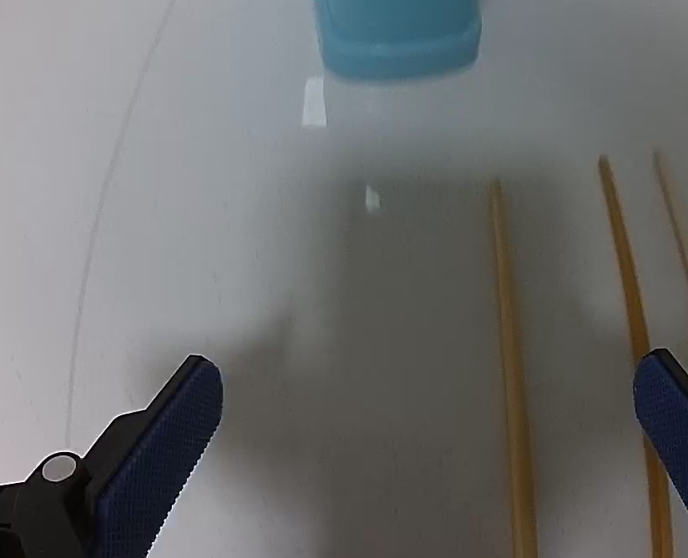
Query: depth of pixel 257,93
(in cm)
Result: 22.7 cm
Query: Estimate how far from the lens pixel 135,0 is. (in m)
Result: 0.262 m
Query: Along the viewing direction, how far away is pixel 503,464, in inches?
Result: 6.4 in
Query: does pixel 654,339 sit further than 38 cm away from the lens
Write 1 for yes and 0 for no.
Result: 0
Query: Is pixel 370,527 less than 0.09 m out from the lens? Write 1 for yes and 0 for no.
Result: 0
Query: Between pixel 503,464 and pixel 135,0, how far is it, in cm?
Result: 31.0 cm
